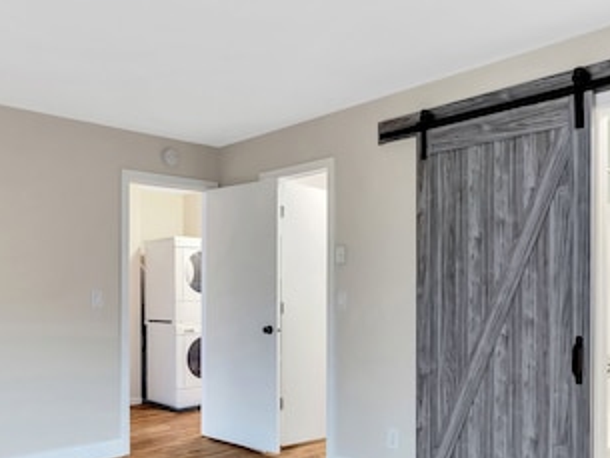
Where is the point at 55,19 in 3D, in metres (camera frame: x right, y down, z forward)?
(-1.12, -0.93, 2.59)

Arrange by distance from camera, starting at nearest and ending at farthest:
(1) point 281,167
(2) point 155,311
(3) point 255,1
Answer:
(3) point 255,1 → (1) point 281,167 → (2) point 155,311

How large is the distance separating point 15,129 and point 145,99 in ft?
3.01

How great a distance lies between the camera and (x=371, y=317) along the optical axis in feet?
12.3

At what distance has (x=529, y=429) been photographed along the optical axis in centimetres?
302

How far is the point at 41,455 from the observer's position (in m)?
3.66

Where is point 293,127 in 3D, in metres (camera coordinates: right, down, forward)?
(-0.11, -0.73, 4.41)

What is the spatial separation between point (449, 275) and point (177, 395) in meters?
3.46

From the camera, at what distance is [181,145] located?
15.6ft

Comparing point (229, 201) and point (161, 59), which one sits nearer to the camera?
point (161, 59)

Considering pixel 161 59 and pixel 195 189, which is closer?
pixel 161 59

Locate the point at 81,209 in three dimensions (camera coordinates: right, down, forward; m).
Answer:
(-1.59, -0.14, 4.03)

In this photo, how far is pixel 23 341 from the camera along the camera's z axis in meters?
3.65

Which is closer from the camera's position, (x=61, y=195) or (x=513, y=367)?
(x=513, y=367)

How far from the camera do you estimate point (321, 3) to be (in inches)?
102

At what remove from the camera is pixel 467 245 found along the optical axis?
3.31m

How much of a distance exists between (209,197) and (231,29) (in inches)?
87.6

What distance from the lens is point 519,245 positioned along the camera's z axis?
3.11m

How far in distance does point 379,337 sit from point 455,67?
160cm

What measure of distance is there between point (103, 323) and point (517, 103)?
2962mm

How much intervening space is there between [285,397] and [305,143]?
6.36ft

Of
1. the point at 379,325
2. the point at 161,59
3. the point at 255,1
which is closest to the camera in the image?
the point at 255,1

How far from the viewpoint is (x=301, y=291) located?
15.3 feet
